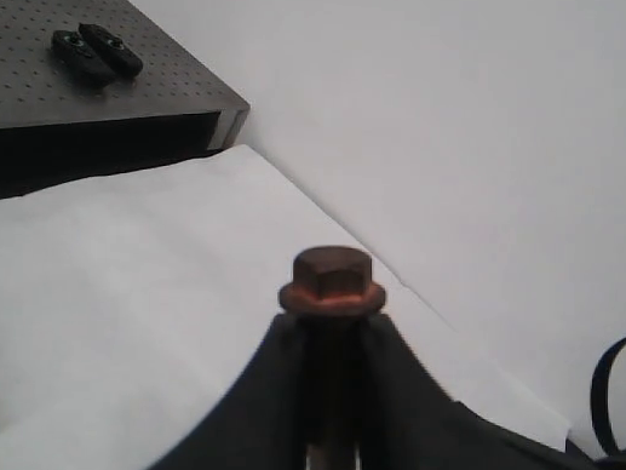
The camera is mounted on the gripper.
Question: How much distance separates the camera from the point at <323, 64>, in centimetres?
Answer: Seen from the camera, the point at <323, 64> lies at a depth of 74.6 centimeters.

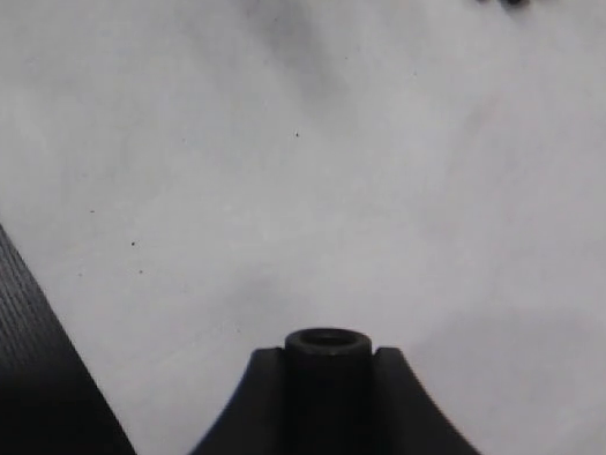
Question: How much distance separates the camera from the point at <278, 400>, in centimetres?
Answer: Seen from the camera, the point at <278, 400> lies at a depth of 9.5 centimeters.

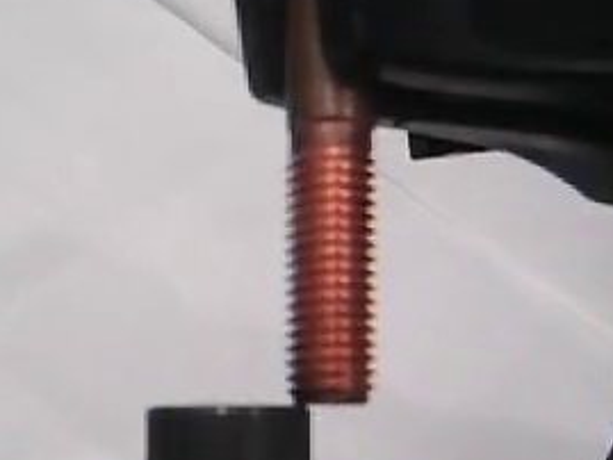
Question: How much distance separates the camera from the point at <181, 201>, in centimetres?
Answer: Seen from the camera, the point at <181, 201> lies at a depth of 60.3 centimeters.

